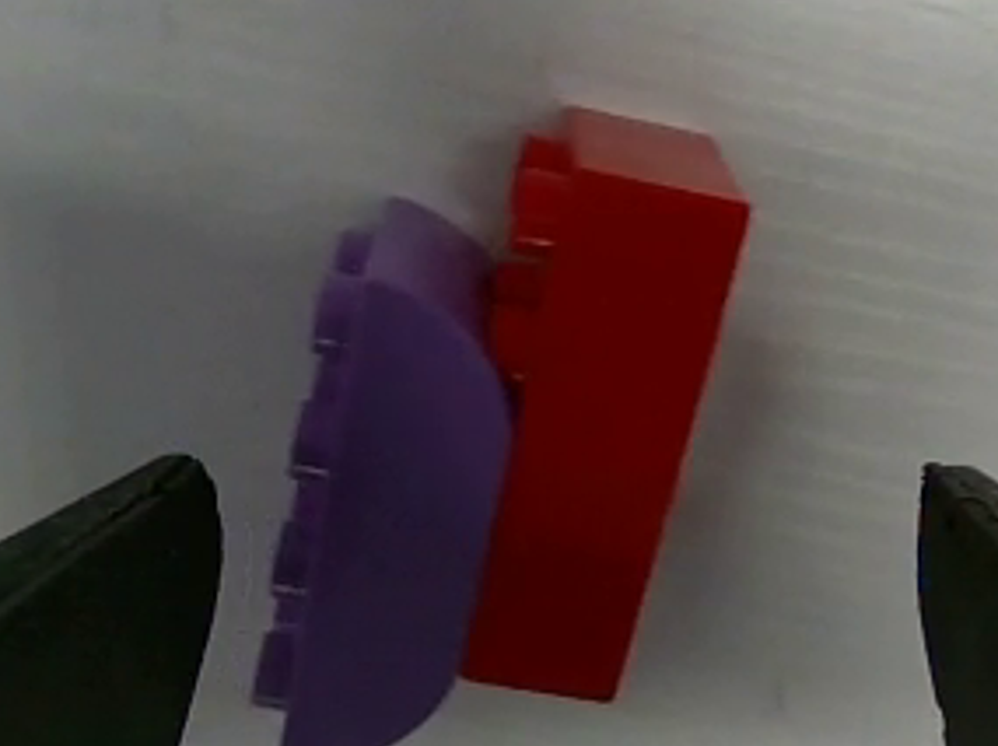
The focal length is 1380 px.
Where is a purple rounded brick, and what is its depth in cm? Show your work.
Position in the image: (383, 495)
Edges: (291, 471), (495, 506)
Size in the image = √((495 − 291)² + (506 − 471)²) = 207 px
True size ≈ 2.3 cm
Distance = focal length × true size ÷ size in the image = 1380 × 2.3 ÷ 207 = 15.3 cm
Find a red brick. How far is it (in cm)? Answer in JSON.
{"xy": [607, 404], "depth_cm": 15.0}
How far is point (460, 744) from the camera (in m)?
0.204
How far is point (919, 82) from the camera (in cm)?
17.1
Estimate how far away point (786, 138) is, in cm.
17.3
